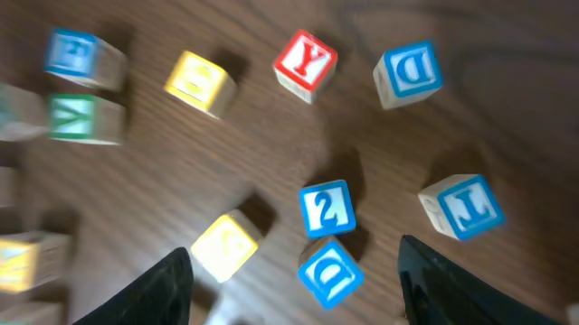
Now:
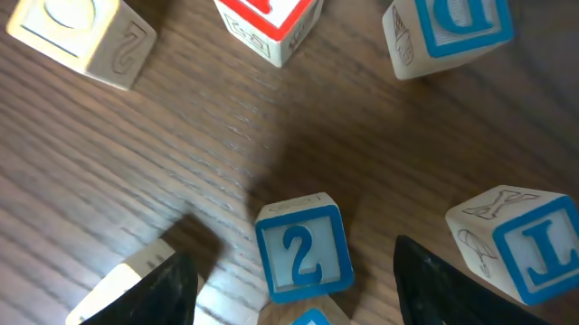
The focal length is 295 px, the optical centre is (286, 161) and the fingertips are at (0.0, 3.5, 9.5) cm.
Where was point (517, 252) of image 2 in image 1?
[452, 207]
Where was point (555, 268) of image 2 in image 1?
[475, 216]
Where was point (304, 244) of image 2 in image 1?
[327, 203]
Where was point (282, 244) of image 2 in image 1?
[314, 203]
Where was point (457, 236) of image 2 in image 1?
[424, 206]
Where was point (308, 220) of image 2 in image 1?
[329, 189]
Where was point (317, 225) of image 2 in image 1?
[334, 192]
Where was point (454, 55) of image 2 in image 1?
[411, 95]
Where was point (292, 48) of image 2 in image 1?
[318, 92]
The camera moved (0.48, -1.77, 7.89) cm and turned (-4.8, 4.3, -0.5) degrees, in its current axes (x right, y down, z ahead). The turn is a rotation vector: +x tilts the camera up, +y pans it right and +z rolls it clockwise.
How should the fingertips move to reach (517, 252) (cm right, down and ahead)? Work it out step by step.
Match in image 1: (452, 207)
Lens distortion: small
Without the rotation = (452, 207) rotated by (4.8, -4.3, 0.5) degrees = (422, 182)
Disparity in x = 422 - 517 = -95 px
Pixels from centre = 422 - 286 = 136 px
Depth = (focal length · move right - pixels from centre · move ahead) / disparity = (295 · 0.48 - 136 · 7.89) / (-95) = (141.6 - 1073.04) / (-95) = -931.44 / (-95) = 9.8 cm
Right of the camera ≈ 7.8 cm
Down from the camera ≈ 3.1 cm
Offset = (right, down, depth) - fingertips = (7.8, 3.1, 9.8) - (0.0, 3.5, 9.5) = (7.8, -0.4, 0.3) cm
Would closing now pinch that exact spot? no
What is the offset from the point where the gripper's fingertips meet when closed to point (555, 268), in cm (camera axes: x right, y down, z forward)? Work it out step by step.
Match in image 1: (475, 216)
Lens distortion: small
Without the rotation = (475, 216) rotated by (4.8, -4.3, 0.5) degrees = (443, 190)
Disparity in x = 443 - 555 = -112 px
Pixels from centre = 443 - 286 = 157 px
Depth = (focal length · move right - pixels from centre · move ahead) / disparity = (295 · 0.48 - 157 · 7.89) / (-112) = (141.6 - 1238.73) / (-112) = -1097.13 / (-112) = 9.8 cm
Right of the camera ≈ 9.1 cm
Down from the camera ≈ 3.6 cm
Offset = (right, down, depth) - fingertips = (9.1, 3.6, 9.8) - (0.0, 3.5, 9.5) = (9.1, 0.1, 0.3) cm
Would closing now pinch that exact spot? no
